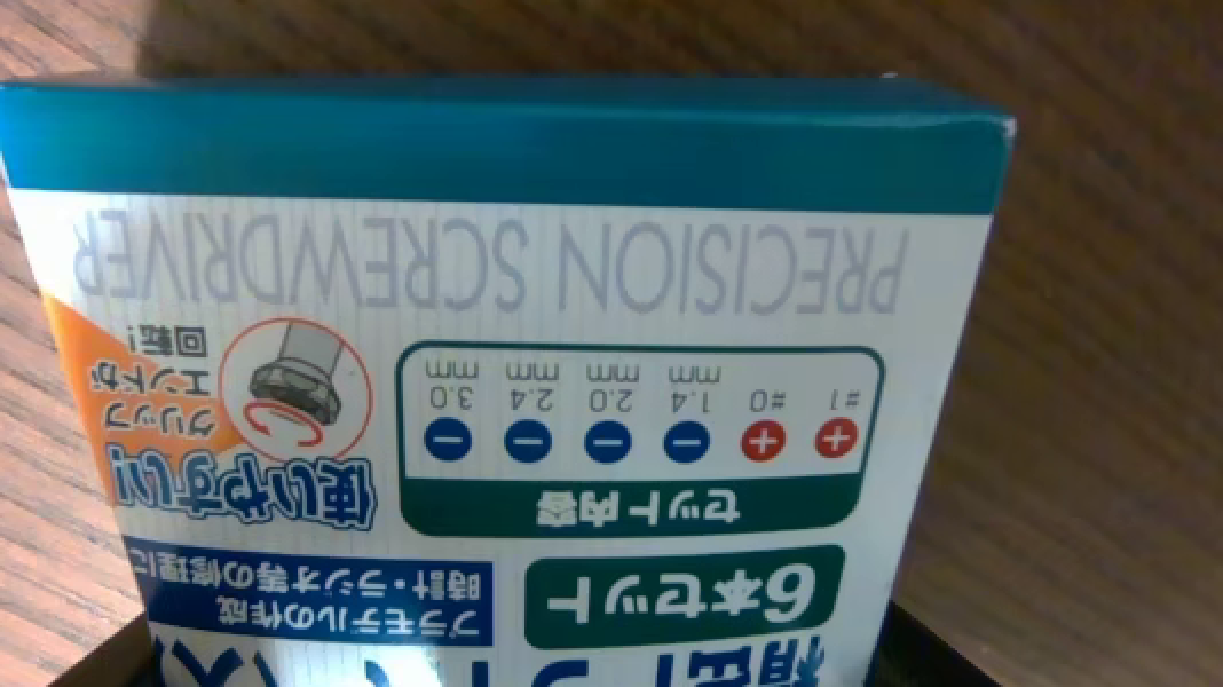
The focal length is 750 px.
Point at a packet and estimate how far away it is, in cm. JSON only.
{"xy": [511, 333], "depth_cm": 5.6}
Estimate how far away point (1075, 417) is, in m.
0.085
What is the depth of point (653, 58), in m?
0.071
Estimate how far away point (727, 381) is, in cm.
5.7
